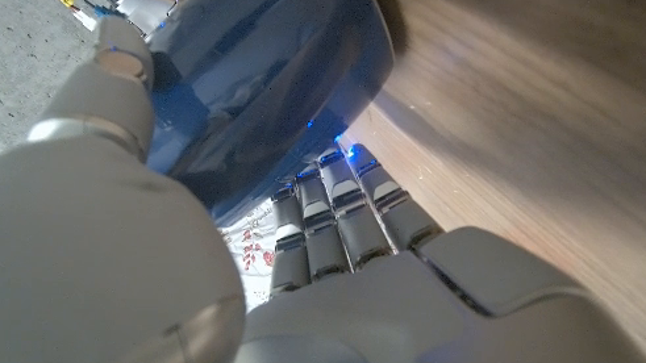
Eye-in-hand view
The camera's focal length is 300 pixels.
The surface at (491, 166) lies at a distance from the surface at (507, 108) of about 36 mm.
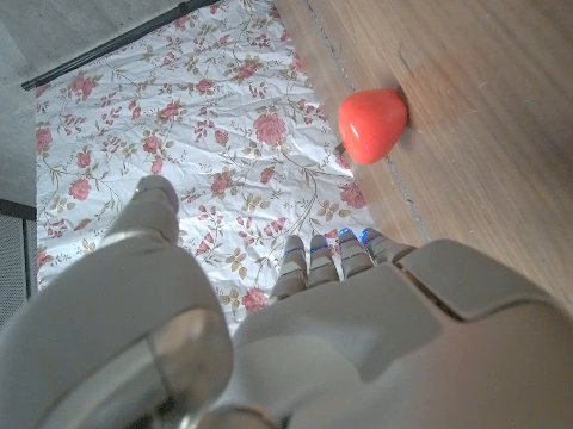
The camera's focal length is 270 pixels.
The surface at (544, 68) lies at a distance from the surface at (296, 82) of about 673 mm.
